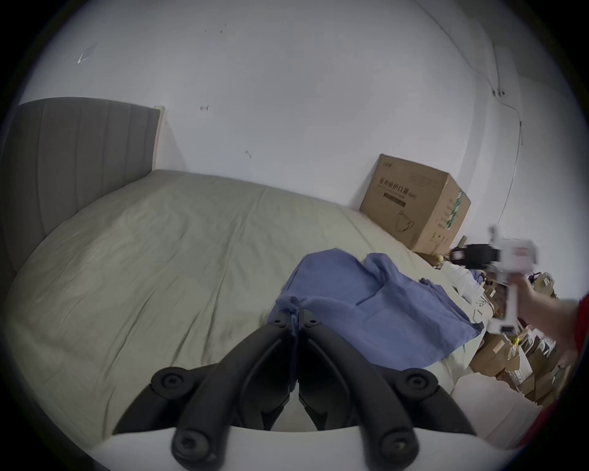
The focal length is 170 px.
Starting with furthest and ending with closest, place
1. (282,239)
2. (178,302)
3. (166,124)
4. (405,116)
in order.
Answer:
(405,116) > (166,124) > (282,239) > (178,302)

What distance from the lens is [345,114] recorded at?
0.950 meters

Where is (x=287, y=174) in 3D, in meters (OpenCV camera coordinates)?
(-0.044, -0.399, 1.075)

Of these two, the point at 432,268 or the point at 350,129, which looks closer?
the point at 432,268

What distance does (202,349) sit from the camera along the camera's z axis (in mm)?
169

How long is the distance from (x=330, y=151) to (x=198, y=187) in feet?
2.771

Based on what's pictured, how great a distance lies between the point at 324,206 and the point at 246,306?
866mm

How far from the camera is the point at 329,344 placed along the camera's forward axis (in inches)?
2.69

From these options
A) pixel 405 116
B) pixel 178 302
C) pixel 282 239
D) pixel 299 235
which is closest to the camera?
pixel 178 302

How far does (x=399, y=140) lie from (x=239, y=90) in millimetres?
1229

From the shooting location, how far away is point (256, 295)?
286mm

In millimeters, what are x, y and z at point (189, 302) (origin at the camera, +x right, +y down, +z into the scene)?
(-161, 101, 223)

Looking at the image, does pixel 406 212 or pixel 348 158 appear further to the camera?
pixel 348 158

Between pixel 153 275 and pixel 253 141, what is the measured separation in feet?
3.057

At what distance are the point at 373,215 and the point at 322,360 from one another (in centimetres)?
128.9

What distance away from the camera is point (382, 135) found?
1.073m

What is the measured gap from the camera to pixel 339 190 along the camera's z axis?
123.4 cm

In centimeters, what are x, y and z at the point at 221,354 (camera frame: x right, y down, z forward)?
(-9.3, 15.0, 17.4)

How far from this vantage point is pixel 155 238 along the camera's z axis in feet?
1.019

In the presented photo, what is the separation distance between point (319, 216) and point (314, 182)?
17.62 inches

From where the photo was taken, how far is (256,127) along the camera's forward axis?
0.876 metres

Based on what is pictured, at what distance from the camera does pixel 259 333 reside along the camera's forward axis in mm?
78

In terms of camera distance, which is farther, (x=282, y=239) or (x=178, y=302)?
(x=282, y=239)
